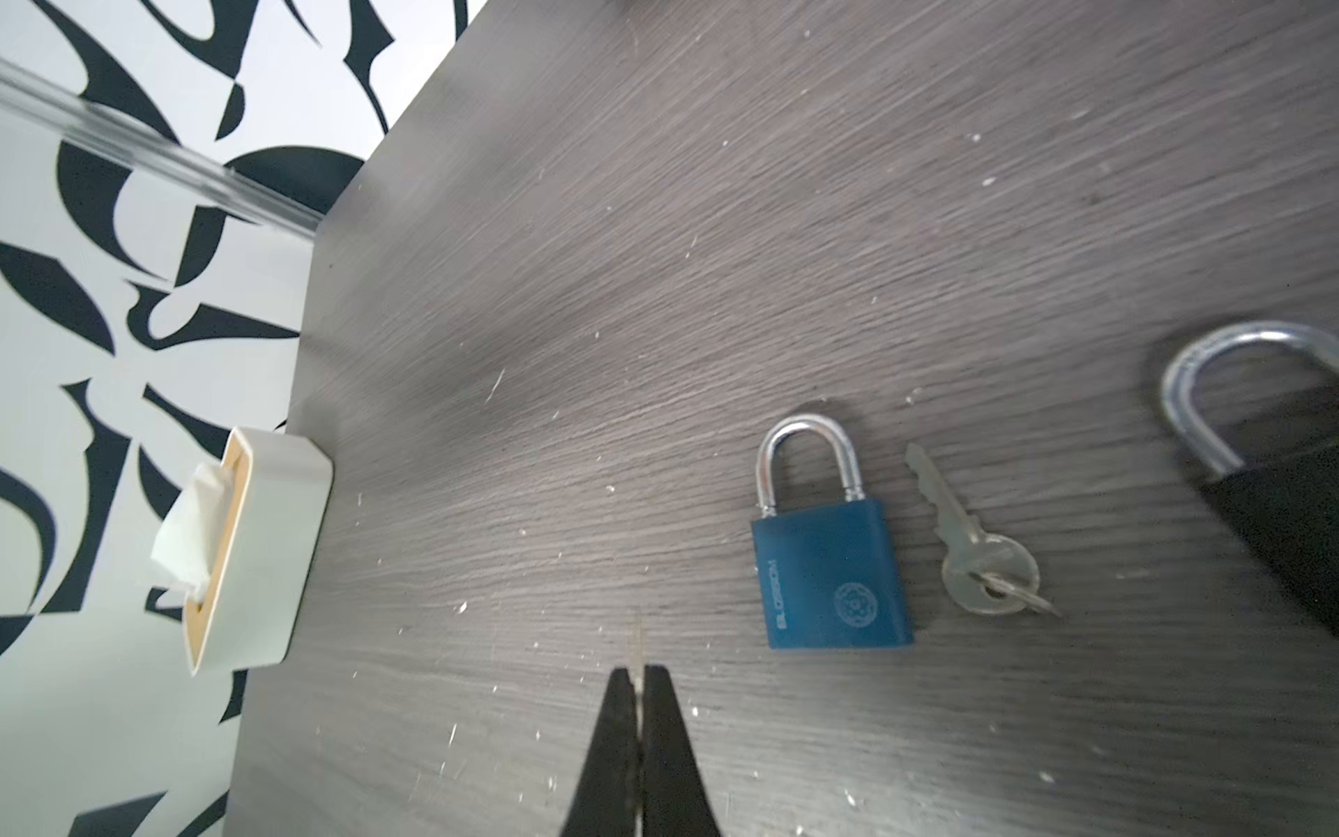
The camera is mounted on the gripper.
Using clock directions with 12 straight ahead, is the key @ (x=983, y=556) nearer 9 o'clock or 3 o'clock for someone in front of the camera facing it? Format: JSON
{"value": "9 o'clock"}

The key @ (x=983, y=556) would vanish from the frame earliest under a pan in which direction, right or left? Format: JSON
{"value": "left"}

